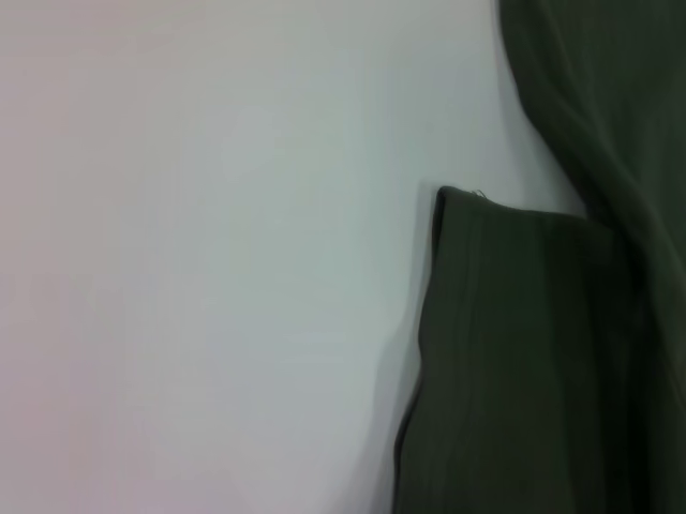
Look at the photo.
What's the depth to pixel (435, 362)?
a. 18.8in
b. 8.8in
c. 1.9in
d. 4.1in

b

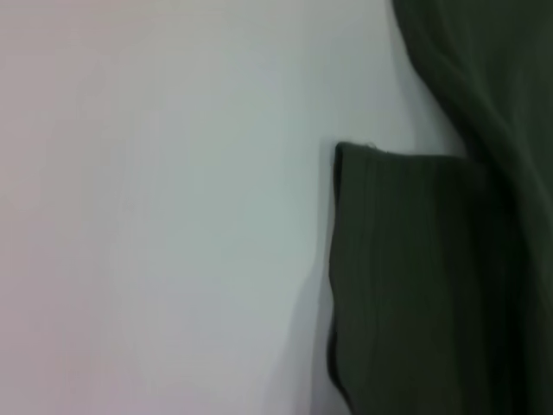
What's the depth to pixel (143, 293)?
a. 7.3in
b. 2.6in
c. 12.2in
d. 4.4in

a

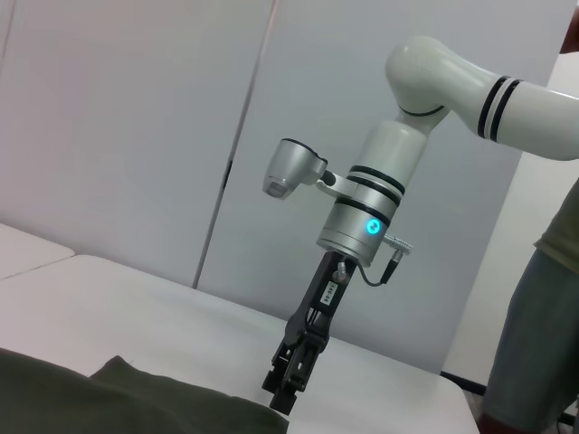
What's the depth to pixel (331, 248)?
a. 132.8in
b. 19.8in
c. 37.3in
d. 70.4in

b

